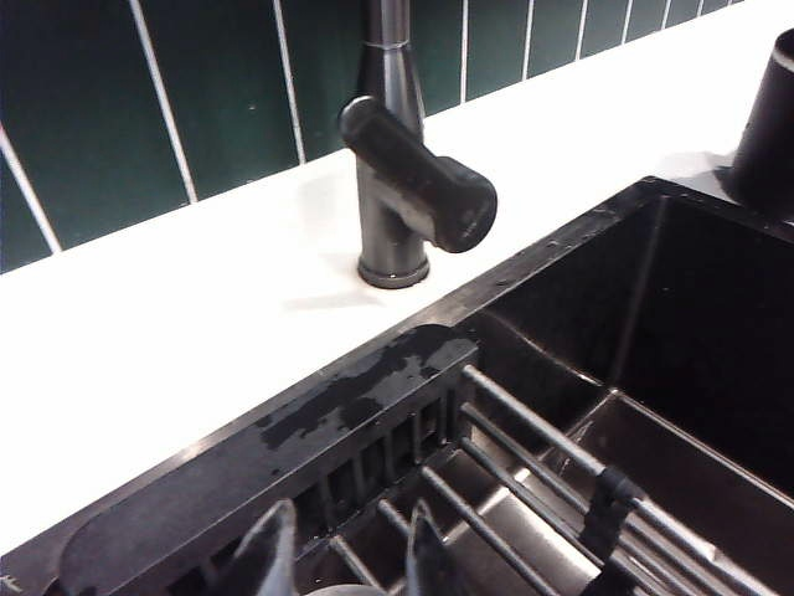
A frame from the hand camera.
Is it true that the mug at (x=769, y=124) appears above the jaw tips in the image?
Yes.
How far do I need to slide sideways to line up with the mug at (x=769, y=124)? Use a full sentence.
Measured sideways from the fingers, the position of the mug at (x=769, y=124) is 11 in to the right.
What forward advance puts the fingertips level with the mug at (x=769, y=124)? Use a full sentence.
Along where the gripper points, the separation between its tips and the mug at (x=769, y=124) is 14 in.
